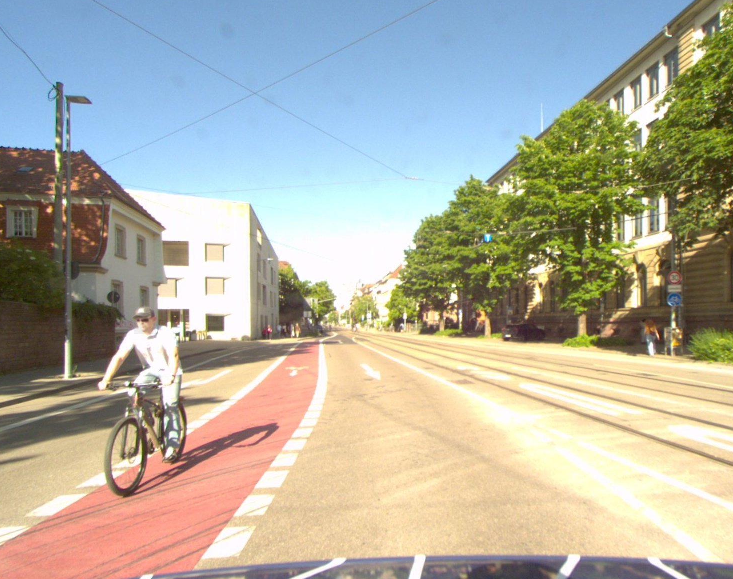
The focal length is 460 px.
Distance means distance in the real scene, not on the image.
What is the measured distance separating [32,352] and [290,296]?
6198 cm

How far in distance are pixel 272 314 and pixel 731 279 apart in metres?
53.5

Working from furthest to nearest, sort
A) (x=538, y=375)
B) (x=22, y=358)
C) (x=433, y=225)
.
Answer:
(x=433, y=225) > (x=22, y=358) > (x=538, y=375)

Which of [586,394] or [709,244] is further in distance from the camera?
[709,244]

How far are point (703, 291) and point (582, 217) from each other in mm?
8062

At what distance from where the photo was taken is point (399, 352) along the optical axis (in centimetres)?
2536

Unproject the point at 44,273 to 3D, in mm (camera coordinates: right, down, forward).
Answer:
(-11011, -438, 17557)

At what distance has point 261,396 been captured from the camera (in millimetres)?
11474

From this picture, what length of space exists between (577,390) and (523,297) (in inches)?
1544

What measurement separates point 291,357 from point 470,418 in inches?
672

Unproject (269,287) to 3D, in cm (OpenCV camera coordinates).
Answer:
(-1209, -5, 6215)

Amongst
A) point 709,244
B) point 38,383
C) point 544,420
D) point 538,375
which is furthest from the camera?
point 709,244

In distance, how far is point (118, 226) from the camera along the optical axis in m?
26.8

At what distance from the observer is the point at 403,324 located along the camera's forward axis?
79.3 metres

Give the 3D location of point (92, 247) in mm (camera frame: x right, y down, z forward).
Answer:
(-12981, -1875, 24164)

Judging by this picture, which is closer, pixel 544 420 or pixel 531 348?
pixel 544 420

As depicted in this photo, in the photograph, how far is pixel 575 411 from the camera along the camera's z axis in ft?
25.8

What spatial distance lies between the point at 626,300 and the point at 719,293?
8.05 m

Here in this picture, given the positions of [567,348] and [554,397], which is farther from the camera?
[567,348]

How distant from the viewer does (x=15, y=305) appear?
1659cm

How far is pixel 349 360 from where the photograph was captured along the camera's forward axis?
20.9m

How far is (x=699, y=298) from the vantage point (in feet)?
77.6

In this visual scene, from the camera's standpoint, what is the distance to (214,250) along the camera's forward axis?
156ft
